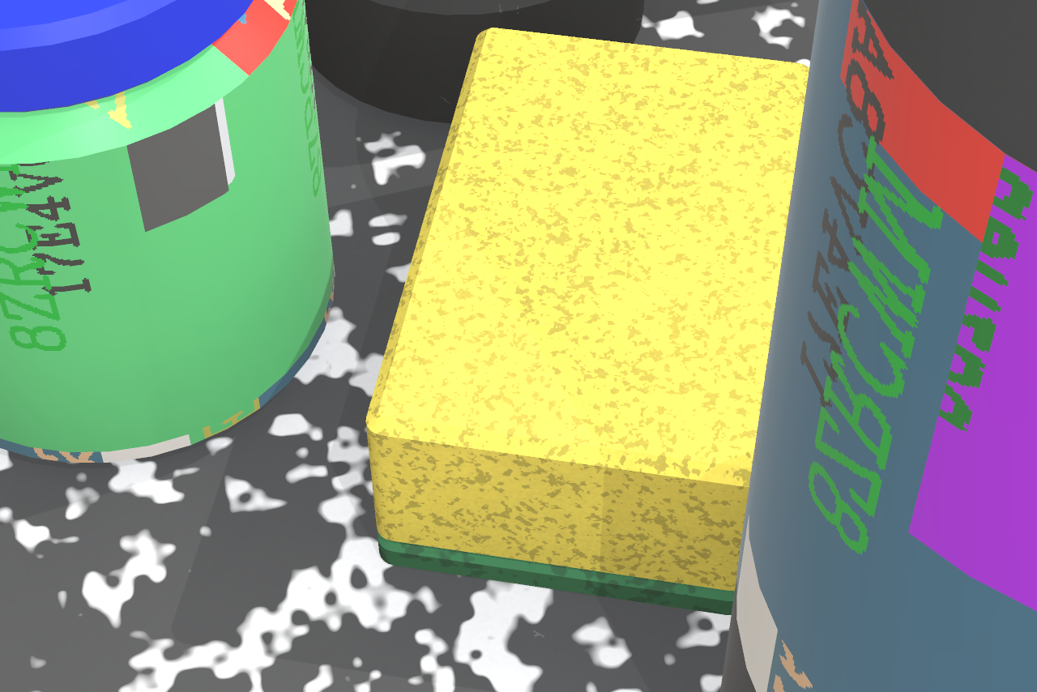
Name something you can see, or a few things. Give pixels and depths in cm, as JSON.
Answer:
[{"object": "sponge", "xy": [589, 321], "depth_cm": 30.6}]

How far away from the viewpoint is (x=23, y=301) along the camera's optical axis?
0.30 metres

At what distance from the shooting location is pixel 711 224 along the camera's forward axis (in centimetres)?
31.9

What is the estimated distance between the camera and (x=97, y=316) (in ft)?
0.99

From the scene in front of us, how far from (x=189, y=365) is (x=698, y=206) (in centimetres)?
8.6

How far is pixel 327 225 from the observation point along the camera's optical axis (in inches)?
13.44

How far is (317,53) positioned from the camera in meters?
0.39

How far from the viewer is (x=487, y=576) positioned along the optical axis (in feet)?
1.04

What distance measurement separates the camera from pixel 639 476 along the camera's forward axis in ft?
0.95

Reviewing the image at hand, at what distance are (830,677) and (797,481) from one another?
0.03 meters

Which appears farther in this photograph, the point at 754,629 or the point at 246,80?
the point at 246,80

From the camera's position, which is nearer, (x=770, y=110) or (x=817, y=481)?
(x=817, y=481)

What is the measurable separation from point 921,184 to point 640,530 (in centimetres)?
13.5

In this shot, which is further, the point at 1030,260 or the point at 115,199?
the point at 115,199

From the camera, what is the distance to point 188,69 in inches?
11.06

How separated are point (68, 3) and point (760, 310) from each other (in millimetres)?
113

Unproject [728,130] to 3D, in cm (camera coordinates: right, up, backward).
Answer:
(3.5, 3.6, -33.3)

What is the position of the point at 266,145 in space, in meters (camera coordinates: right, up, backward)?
(-0.038, 0.030, -0.299)
